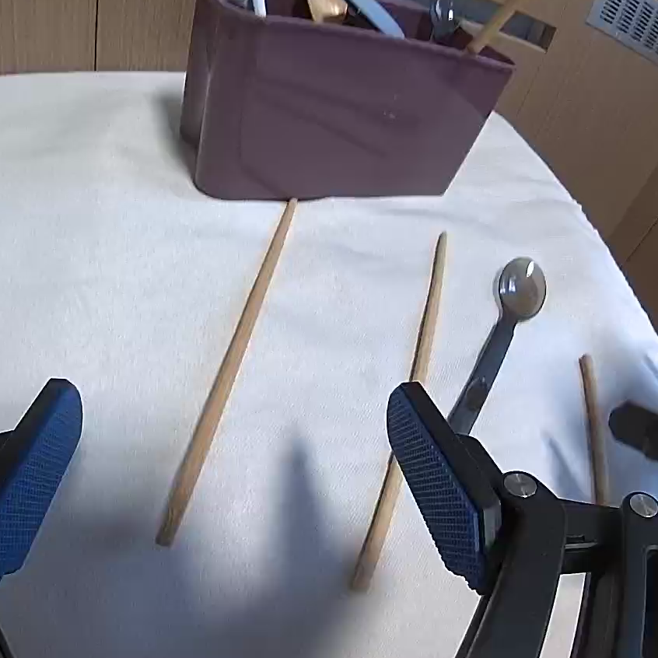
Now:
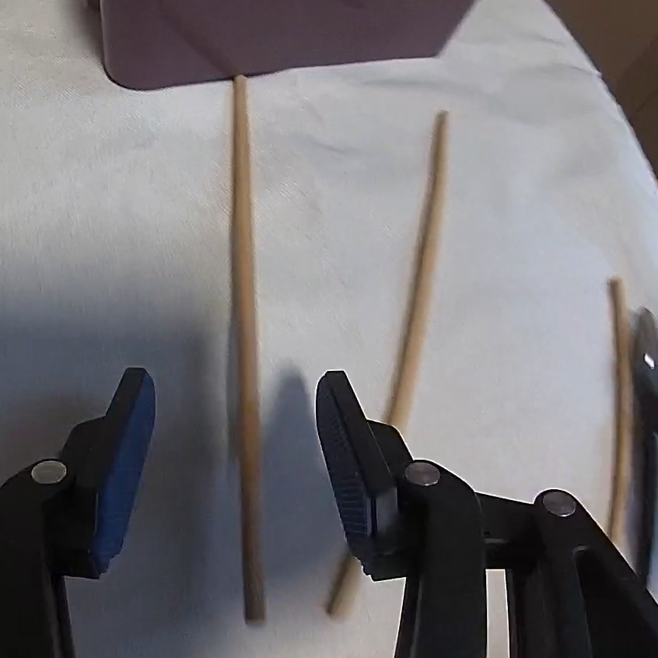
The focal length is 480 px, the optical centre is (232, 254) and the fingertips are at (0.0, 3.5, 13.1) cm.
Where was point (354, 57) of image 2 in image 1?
[377, 193]
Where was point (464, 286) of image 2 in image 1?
[456, 354]
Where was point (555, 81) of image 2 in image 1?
[539, 211]
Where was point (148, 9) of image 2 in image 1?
[233, 144]
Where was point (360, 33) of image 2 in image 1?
[382, 176]
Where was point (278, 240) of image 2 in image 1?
[318, 308]
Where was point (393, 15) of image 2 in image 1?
[407, 162]
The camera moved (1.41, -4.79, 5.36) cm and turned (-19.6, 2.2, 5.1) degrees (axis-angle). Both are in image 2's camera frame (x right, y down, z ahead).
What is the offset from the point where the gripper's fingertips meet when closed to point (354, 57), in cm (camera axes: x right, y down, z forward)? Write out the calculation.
Match in image 1: (377, 193)
Lens distortion: too large to triangulate
Depth by eye ≈ 20.4 cm
Right of the camera ≈ 5.7 cm
Down from the camera ≈ -9.1 cm
Offset = (right, down, depth) − fingertips = (5.7, -9.1, 20.4) − (0.0, 3.5, 13.1) = (5.7, -12.6, 7.3) cm
Is that point where the fingertips would close? no
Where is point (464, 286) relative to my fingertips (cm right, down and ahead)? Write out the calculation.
Match in image 1: (456, 354)
Lens distortion: large, but it mostly cancels out here
Without the rotation = (456, 354) rotated by (19.6, -2.2, -5.1) degrees = (433, 169)
Disparity in y = 169 − 286 = -117 px
Pixels from centre = 169 − 254 = -85 px
Depth = (focal length × move down − pixels from centre × move ahead) ÷ disparity = (480 × (-4.79) − (-85) × 5.36) ÷ (-117) = (-2299.2 − (-455.6)) ÷ (-117) = -1843.6 ÷ (-117) = 15.8 cm
Right of the camera ≈ 8.4 cm
Down from the camera ≈ 1.1 cm
Offset = (right, down, depth) − fingertips = (8.4, 1.1, 15.8) − (0.0, 3.5, 13.1) = (8.4, -2.4, 2.7) cm
Is that point where the fingertips would close? no
